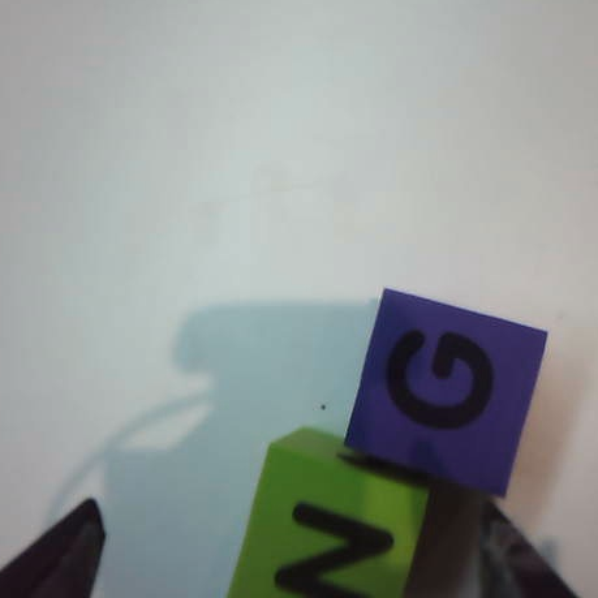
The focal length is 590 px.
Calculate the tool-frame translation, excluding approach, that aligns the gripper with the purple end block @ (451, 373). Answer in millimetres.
It's 40 mm right and 28 mm down.
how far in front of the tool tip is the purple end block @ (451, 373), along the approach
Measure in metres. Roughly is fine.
0.08 m more.
